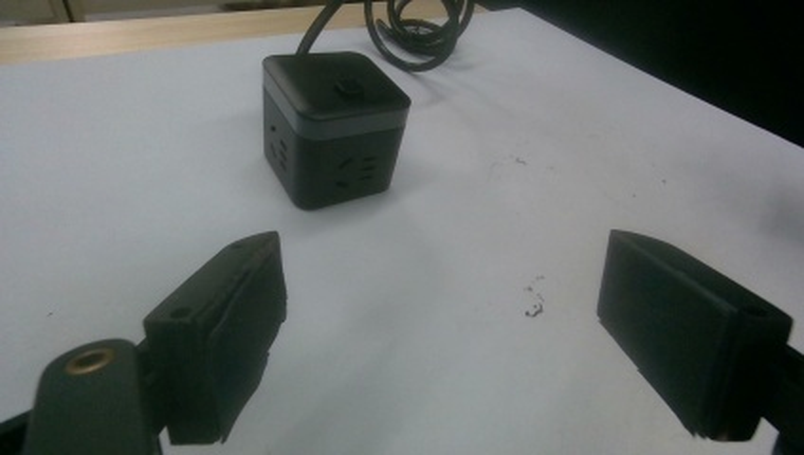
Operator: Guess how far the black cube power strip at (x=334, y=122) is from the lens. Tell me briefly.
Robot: It's about 7.2 in away.
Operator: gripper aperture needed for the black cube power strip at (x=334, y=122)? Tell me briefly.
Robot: About 2.9 in, judging by the image.
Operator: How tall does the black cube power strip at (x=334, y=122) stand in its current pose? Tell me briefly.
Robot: Its top is 2.4 in up.
